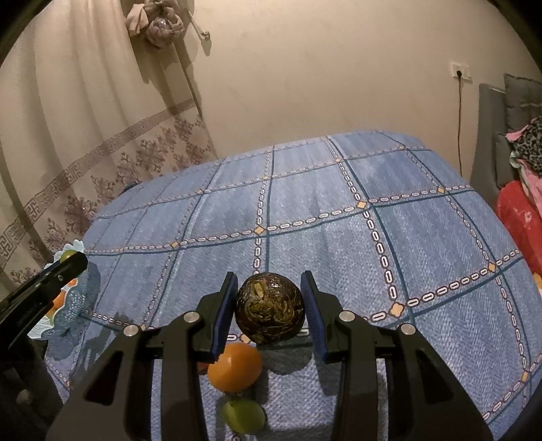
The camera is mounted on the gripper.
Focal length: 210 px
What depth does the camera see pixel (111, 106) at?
Depth: 47.9 centimetres.

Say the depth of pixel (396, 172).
Its depth is about 25.5 centimetres.

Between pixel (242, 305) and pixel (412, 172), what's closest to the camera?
The closer one is pixel (242, 305).

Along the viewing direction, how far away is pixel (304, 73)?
I'd say 78.9 centimetres.

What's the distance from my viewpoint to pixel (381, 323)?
Roughly 13.3 centimetres from the viewpoint.

